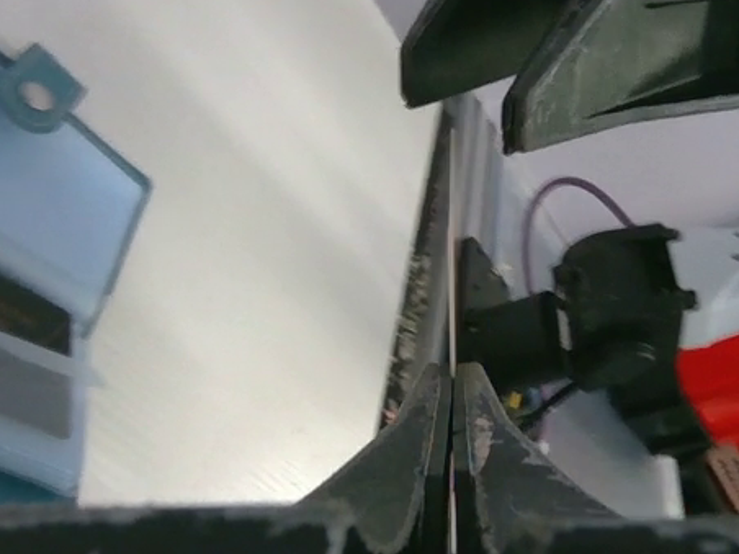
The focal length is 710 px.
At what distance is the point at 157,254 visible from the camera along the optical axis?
292 mm

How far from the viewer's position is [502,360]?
45.6cm

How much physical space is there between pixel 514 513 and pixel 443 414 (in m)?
0.038

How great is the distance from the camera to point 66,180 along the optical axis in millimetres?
258

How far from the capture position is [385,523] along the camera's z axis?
0.225 feet

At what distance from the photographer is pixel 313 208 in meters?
0.396

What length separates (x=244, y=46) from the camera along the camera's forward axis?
39.1 cm

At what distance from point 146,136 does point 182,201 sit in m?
0.030

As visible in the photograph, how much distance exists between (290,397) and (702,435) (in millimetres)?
610

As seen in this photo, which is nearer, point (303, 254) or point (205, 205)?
point (205, 205)

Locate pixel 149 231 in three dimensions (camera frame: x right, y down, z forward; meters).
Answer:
(-0.086, -0.018, 0.293)

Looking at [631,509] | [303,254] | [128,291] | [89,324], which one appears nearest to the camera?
[89,324]

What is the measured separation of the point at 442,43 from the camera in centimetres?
14.7

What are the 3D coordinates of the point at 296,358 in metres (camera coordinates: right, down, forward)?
(-0.033, 0.039, 0.344)

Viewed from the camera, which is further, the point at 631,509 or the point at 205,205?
the point at 631,509

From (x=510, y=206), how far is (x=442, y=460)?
613 mm

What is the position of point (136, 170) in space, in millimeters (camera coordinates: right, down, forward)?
(-90, -42, 292)

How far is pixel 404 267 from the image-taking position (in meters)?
0.464

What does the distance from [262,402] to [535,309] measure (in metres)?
0.209

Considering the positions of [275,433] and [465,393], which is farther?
[275,433]

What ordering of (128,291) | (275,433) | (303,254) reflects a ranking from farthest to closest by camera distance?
(303,254) → (275,433) → (128,291)

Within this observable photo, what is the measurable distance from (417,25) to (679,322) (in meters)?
0.311

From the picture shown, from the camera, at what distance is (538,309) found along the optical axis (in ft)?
1.479
